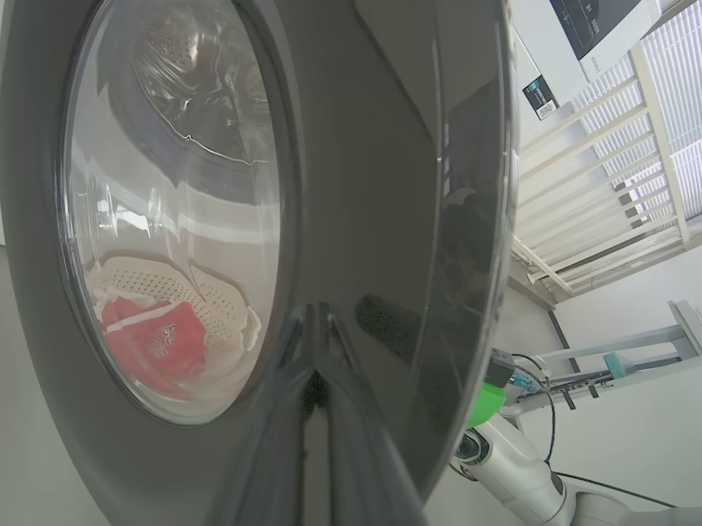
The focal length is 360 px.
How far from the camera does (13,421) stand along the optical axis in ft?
1.54

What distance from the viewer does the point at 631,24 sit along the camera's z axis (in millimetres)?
414

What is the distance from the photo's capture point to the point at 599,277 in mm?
2347

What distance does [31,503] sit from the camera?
1.454ft

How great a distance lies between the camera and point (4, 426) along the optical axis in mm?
458

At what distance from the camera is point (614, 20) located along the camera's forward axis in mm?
404

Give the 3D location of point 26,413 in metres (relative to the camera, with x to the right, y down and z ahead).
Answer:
(-0.487, 0.230, 0.483)

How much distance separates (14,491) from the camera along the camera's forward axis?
0.44 meters

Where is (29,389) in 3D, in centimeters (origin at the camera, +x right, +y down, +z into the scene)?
(-49.6, 19.8, 49.8)

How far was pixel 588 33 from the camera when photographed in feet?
1.34

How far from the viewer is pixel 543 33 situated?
0.40m
